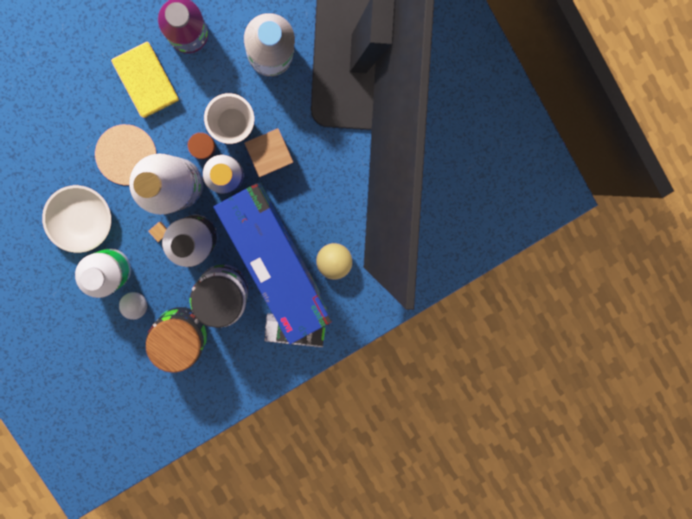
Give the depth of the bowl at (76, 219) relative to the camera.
1.23 m

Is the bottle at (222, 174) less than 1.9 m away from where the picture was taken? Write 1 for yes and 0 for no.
1

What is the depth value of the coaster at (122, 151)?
1.22 m

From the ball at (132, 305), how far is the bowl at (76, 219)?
0.15 m

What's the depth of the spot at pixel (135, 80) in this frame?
1.20 m

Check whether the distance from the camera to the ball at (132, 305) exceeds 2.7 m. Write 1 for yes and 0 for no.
0

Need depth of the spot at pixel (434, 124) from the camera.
1.26 m

